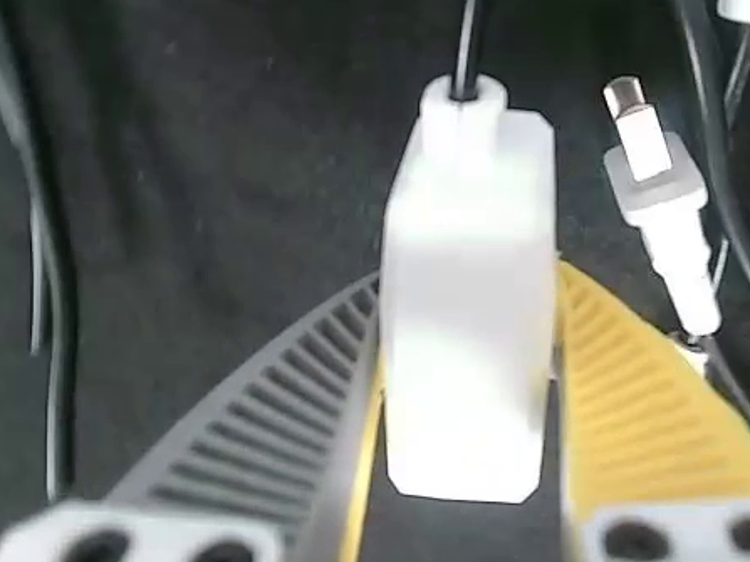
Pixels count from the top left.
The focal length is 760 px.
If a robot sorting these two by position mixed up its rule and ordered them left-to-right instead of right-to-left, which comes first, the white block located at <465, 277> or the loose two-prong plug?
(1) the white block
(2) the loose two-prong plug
(1)
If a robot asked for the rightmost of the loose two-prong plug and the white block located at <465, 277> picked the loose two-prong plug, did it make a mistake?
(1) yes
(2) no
(2)
